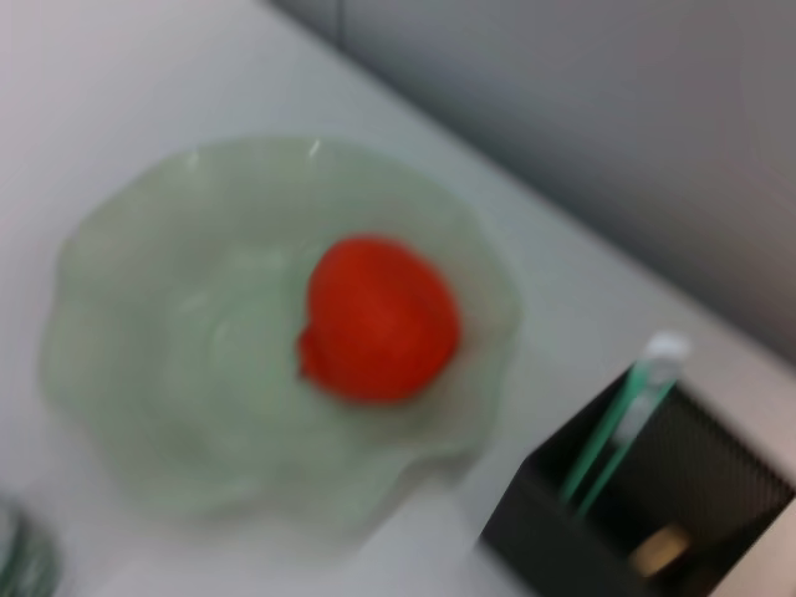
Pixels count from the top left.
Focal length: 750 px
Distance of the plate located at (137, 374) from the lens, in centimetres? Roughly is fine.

~37 cm

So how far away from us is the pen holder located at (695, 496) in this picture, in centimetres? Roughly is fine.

~32 cm

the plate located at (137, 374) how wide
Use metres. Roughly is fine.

~0.21 m

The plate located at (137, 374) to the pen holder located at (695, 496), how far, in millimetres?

~259 mm

